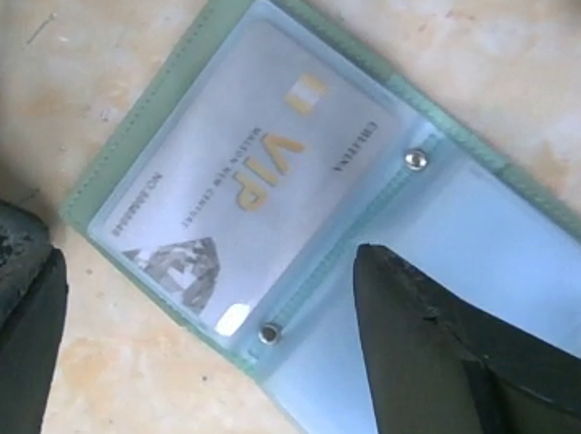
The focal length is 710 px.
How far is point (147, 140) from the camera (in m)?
0.233
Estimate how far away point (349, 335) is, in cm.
21.6
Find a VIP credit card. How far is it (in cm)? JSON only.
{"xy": [272, 138], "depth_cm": 21.9}
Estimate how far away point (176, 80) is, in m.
0.229
